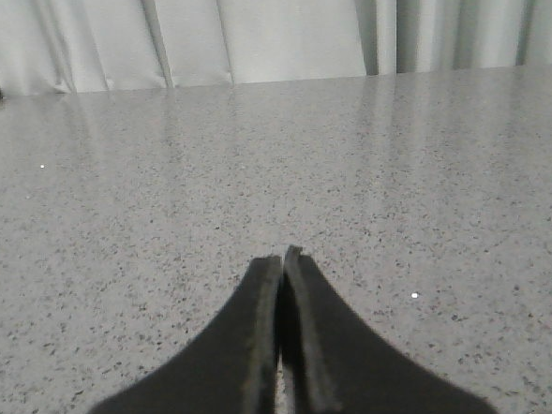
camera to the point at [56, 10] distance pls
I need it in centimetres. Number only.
62.4
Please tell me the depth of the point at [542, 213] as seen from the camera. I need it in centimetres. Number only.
28.9
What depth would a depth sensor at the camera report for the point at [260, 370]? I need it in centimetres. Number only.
7.2
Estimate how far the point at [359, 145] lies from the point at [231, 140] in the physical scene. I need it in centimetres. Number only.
12.4
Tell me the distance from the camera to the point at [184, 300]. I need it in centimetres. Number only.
23.9
